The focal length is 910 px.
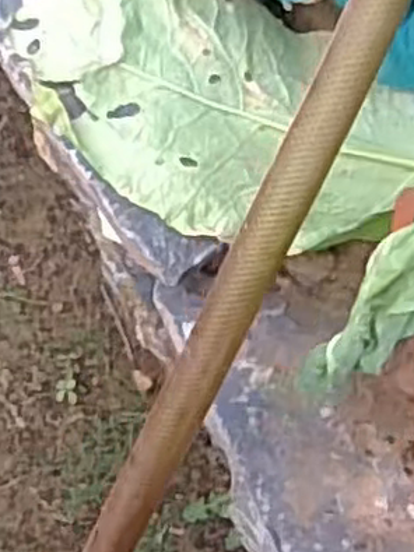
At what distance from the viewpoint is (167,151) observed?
540 mm

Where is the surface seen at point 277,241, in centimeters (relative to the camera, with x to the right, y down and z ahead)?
(3.5, -1.7, 44.8)

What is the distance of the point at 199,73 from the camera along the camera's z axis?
1.918 feet

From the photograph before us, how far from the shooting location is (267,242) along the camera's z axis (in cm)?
44.8

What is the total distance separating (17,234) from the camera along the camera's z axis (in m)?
1.251

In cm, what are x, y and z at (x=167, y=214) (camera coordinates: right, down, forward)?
(-2.2, -3.5, 52.6)

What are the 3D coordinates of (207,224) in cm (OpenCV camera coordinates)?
(0.1, -3.0, 53.0)

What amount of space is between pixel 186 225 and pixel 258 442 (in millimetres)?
143

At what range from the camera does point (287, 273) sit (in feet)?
1.896

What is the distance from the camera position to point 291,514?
0.563 meters

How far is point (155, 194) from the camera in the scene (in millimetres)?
530

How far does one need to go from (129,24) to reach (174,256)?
0.519 ft

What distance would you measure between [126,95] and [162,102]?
0.022 m

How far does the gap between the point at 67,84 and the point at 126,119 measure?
4.1cm

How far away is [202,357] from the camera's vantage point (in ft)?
1.540

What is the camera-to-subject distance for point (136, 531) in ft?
1.684

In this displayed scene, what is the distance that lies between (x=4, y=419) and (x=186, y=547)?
0.298m

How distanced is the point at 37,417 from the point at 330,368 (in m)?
0.834
